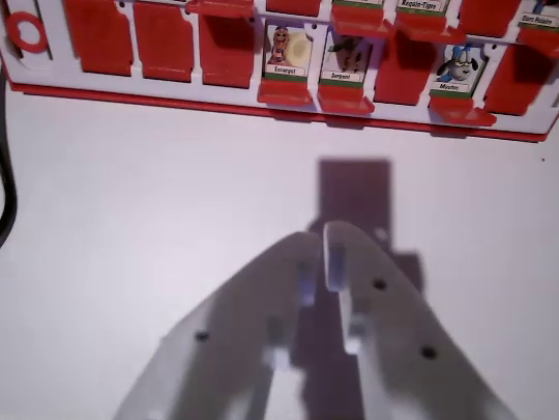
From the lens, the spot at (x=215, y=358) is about 6.2 cm away.
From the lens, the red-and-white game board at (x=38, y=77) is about 20.0 cm away.
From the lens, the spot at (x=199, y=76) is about 19.8 cm away.
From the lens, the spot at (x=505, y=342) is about 20.9 cm away.
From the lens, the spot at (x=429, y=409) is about 5.2 cm away.
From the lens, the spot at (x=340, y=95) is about 20.3 cm away.
